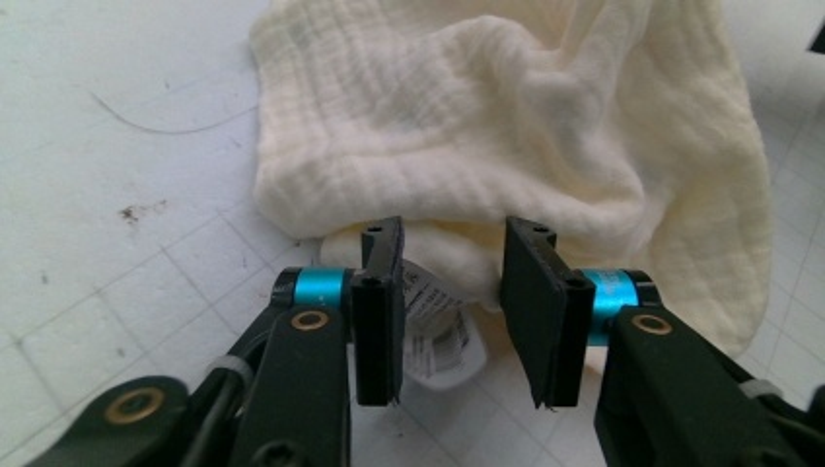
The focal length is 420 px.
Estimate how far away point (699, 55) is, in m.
0.098
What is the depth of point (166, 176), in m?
0.141
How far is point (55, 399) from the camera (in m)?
0.104
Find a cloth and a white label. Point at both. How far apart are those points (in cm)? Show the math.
Cloth: pixel (506, 125), depth: about 11.4 cm
White label: pixel (436, 337), depth: about 11.1 cm
Gap in the image plane: about 5.9 cm
Depth gap = 11.4 - 11.1 = 0.3 cm
Distance = sqrt(gap in the image plane^2 + depth gap^2) = sqrt(5.9^2 + 0.3^2) = 5.9 cm
